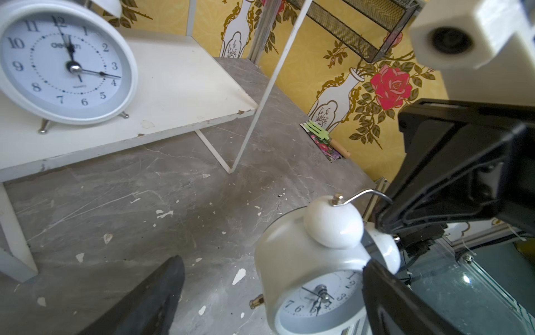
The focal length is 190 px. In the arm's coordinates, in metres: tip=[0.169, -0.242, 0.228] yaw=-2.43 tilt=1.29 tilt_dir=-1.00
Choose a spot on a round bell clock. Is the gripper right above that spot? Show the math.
Round bell clock: at (69, 69)
Spot straight below the gripper: (195, 323)
Error right in the image: about -0.146 m
Error up in the image: about 0.099 m
Image right, in the arm's axes = (cos(yaw), sin(yaw)) = (cos(-2.43), sin(-2.43)) = (-0.757, -0.653)
Image up, in the arm's axes = (-sin(yaw), cos(yaw)) = (0.653, -0.757)
Move = error right * image right + error up * image up = -0.146 * (-0.757, -0.653) + 0.099 * (0.653, -0.757) = (0.175, 0.020) m
Goal = tip + move = (0.169, -0.242) + (0.175, 0.020) = (0.344, -0.222) m
Length of the move = sqrt(0.175^2 + 0.020^2) = 0.176 m
Lined up (within 0.02 m)? 0.176 >= 0.02, so no
